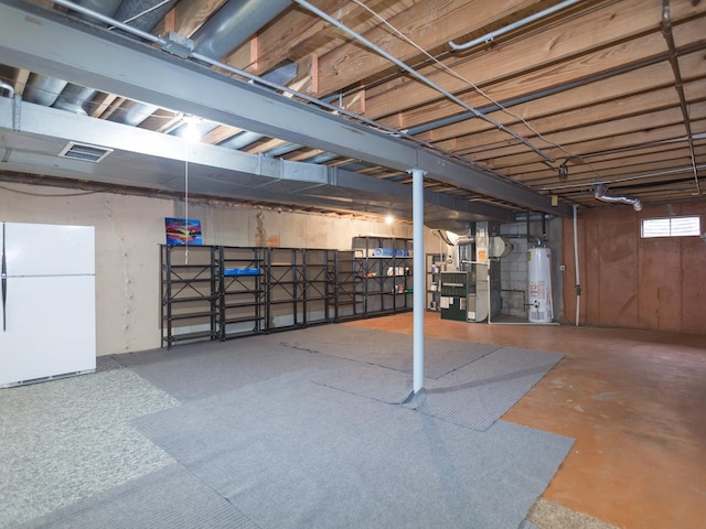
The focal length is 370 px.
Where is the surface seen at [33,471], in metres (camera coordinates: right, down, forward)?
(-1.98, 1.28, 2.32)

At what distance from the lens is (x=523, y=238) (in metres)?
8.31

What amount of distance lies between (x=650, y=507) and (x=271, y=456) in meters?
2.16

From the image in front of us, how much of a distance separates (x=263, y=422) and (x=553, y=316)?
6937 millimetres

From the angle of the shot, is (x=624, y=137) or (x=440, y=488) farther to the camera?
(x=624, y=137)

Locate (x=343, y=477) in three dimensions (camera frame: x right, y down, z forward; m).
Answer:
(-0.06, 1.26, 2.21)

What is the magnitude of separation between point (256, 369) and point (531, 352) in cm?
374

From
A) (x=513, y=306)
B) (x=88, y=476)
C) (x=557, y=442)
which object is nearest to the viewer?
(x=88, y=476)

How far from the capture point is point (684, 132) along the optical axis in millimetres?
3229

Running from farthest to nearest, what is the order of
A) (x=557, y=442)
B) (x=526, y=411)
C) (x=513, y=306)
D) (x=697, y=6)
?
1. (x=513, y=306)
2. (x=526, y=411)
3. (x=557, y=442)
4. (x=697, y=6)

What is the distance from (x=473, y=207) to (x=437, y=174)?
298 cm

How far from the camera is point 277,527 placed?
1.81 metres

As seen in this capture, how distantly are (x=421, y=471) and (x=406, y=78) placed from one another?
2.58m

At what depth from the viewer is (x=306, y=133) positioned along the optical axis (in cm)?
255

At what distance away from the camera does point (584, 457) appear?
247 cm

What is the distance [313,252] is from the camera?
25.7 feet

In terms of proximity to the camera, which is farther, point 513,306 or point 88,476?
point 513,306

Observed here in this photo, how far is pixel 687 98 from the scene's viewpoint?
8.45 feet

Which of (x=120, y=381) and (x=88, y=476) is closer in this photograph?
(x=88, y=476)

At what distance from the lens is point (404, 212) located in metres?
6.20

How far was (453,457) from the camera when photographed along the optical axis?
244 cm

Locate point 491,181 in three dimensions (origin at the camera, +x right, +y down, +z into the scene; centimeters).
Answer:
(175, -105, 472)

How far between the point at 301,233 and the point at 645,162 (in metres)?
5.59
